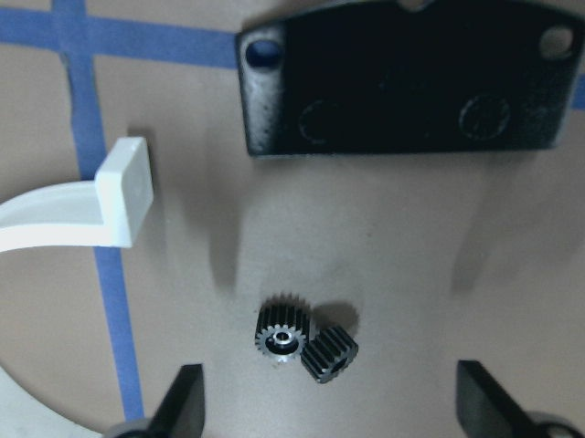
Depth reading at the spot at [479, 251] (mm)?
=> 154 millimeters, roughly.
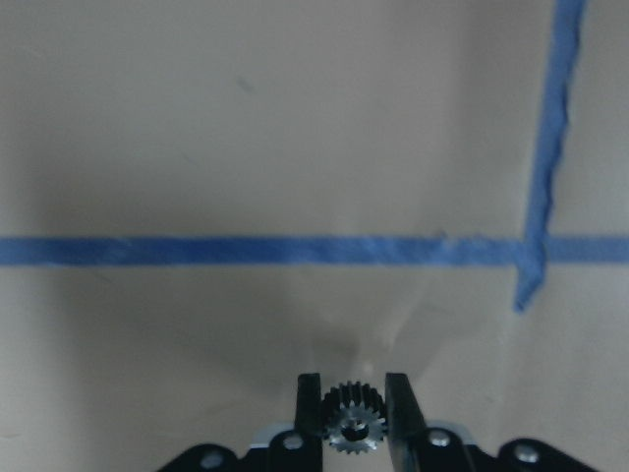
Depth reading at the small toothed metal bearing gear at [355, 423] (mm)?
=> 146 millimeters, roughly.
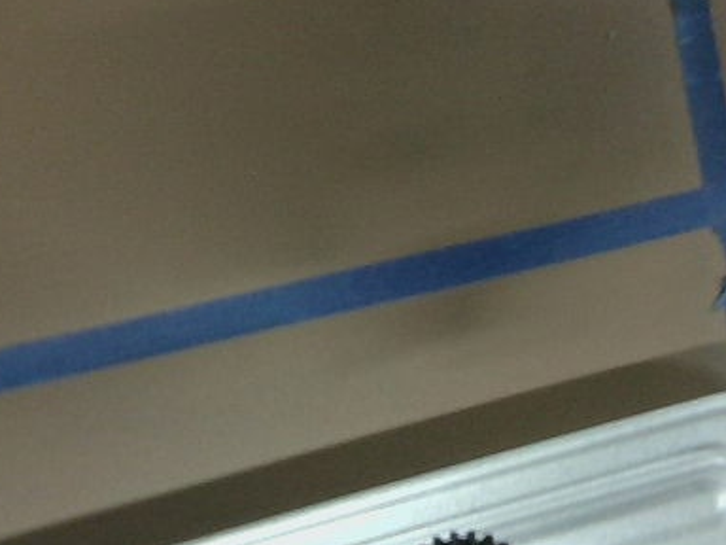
Depth reading at the spot at [237, 72] (mm)?
=> 213 millimeters, roughly.
